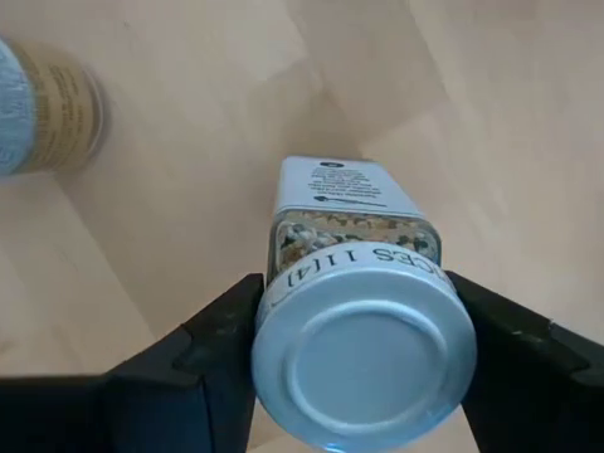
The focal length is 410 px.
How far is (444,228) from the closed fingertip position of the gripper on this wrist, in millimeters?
110

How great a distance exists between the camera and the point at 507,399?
0.073 meters

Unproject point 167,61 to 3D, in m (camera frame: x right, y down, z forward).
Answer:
(-0.063, -0.078, 0.193)

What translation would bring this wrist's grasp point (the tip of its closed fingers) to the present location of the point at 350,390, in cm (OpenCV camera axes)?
(-0.2, 1.4, -2.7)

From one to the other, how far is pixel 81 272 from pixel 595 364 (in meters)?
0.227

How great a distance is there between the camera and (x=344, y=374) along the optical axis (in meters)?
0.081

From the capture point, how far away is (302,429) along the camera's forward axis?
3.31 inches

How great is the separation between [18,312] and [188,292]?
0.098m

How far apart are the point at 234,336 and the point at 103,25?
0.181m

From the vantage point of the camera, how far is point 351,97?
0.190m

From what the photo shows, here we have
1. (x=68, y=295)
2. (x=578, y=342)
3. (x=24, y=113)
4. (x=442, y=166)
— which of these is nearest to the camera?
(x=578, y=342)

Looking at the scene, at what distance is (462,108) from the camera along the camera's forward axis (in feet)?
0.617

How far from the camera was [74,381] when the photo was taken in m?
0.036

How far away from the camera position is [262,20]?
0.186 meters

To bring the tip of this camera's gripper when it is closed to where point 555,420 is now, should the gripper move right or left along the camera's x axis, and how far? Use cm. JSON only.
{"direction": "right", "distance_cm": 2.7}

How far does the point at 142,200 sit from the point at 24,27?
0.097 m

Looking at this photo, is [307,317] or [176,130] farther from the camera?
[176,130]

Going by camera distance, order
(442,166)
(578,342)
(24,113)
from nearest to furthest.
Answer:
(578,342)
(24,113)
(442,166)

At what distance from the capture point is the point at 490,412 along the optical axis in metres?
0.079

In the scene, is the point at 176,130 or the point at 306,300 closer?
the point at 306,300

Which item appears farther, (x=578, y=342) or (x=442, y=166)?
(x=442, y=166)

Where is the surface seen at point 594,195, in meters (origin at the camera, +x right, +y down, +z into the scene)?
(0.139, -0.015, 0.192)

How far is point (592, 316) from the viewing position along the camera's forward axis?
204 millimetres

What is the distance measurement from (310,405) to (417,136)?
145 mm

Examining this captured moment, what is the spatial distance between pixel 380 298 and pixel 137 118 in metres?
0.169

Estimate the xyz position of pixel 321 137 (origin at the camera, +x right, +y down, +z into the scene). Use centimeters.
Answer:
(0.9, -4.2, 19.6)

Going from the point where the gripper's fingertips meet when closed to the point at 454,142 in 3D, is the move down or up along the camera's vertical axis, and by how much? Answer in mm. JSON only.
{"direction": "up", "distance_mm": 58}
